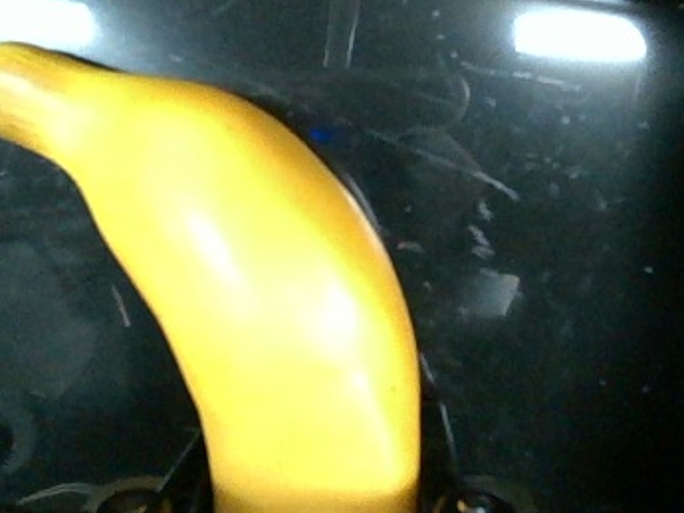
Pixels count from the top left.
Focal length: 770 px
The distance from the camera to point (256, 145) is 11.9cm.
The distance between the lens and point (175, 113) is 12.0cm.
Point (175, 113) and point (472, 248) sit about 6.5cm from each other.
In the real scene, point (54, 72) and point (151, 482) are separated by 7.9cm, point to point.
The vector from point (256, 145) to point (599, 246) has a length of 7.4cm.
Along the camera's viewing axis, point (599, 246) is 15.2cm out.
